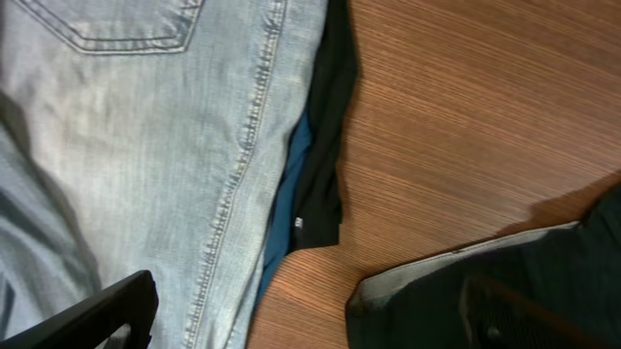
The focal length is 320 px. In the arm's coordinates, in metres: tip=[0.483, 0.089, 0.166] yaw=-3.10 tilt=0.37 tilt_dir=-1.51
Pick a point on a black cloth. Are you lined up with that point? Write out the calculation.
Black cloth: at (317, 211)
Where the gripper would land: (311, 204)
Offset right in the picture: about 0.004 m
Offset up in the picture: about -0.005 m
Picture right, in the arm's axes = (cos(yaw), sin(yaw)) = (cos(-3.10), sin(-3.10)) = (-0.999, -0.042)
Picture up, in the arm's axes = (-sin(yaw), cos(yaw)) = (0.042, -0.999)
Move = offset right * picture right + offset up * picture up = 0.004 * (-0.999, -0.042) + (-0.005) * (0.042, -0.999) = (-0.004, 0.005) m
Goal = tip + move = (0.483, 0.089) + (-0.004, 0.005) = (0.479, 0.094) m
Distance to move = sqrt((-0.004)^2 + 0.005^2) = 0.006 m
Lined up (within 0.02 m)? 0.006 < 0.02, so yes
